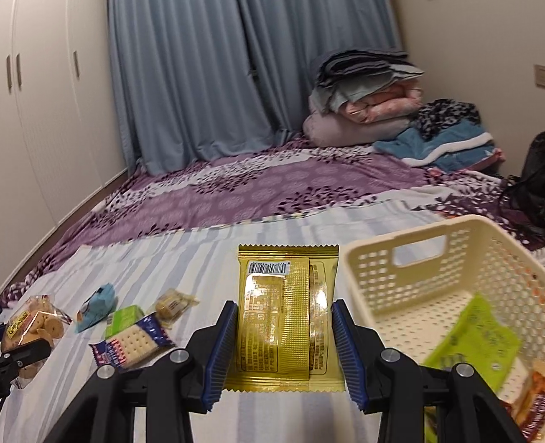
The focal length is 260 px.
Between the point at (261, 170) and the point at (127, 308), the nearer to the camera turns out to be the point at (127, 308).
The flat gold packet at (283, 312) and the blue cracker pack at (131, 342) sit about 27.5 cm from each other.
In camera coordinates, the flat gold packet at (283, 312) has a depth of 11.3 cm.
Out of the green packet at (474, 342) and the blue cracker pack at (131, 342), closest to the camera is the green packet.
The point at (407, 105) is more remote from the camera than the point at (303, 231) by 55.2 cm.
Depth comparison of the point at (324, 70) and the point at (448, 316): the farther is the point at (324, 70).
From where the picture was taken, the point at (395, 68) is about 99.5 cm away.
